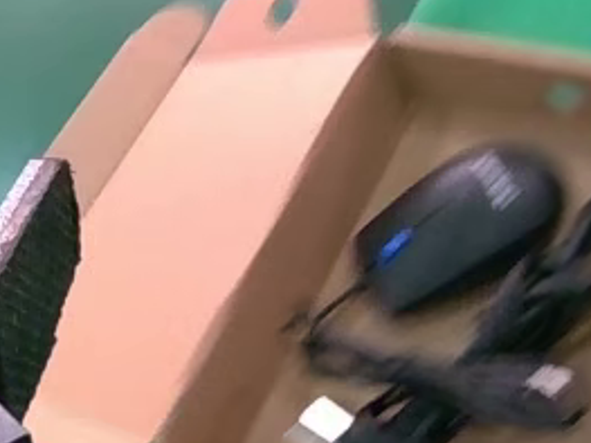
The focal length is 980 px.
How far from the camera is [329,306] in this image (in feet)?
1.56

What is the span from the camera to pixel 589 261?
1.366ft

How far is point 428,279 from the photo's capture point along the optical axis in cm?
44.3

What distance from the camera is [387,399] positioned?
1.375ft

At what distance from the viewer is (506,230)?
0.43 metres

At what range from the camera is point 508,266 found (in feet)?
1.44

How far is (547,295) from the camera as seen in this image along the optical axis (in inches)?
16.11
